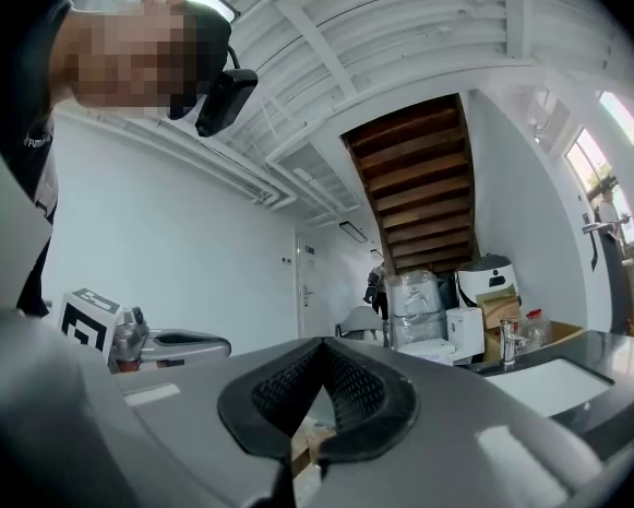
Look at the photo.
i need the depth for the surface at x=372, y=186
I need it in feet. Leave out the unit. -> 6.1
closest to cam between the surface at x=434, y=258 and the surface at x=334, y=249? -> surface at x=434, y=258
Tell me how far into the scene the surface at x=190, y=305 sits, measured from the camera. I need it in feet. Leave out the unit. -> 4.4
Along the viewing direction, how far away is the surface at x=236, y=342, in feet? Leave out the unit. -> 5.2
